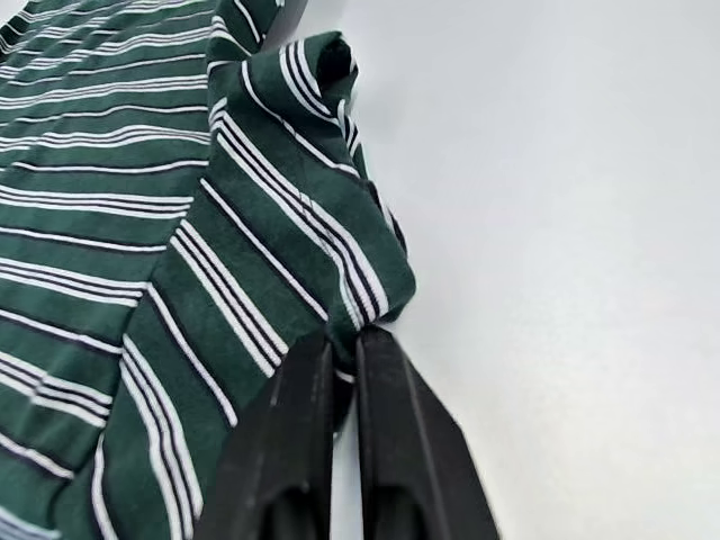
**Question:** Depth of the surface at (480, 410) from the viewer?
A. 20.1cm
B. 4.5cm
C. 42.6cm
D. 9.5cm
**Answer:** D. 9.5cm

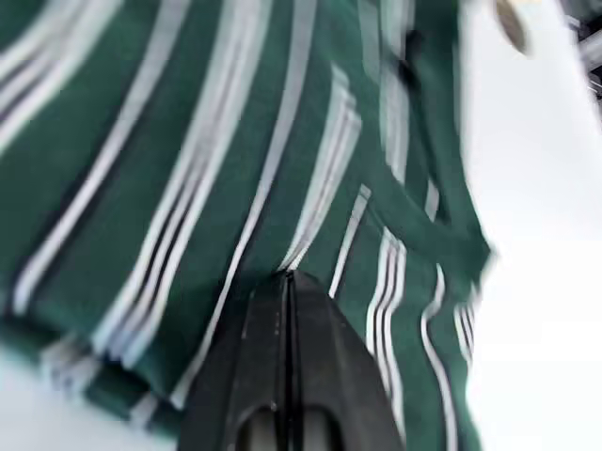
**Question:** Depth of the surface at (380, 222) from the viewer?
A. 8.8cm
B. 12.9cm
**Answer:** B. 12.9cm

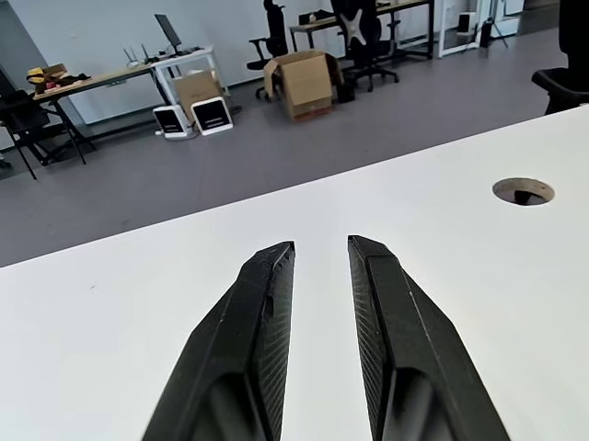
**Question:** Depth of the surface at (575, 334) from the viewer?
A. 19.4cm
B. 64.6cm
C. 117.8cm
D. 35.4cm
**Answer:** A. 19.4cm

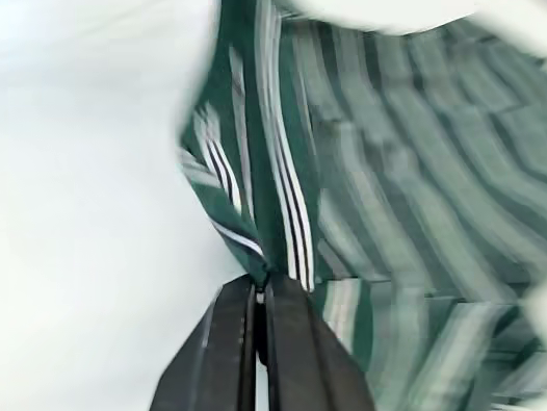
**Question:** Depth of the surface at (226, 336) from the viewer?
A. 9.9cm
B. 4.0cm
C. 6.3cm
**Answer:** C. 6.3cm

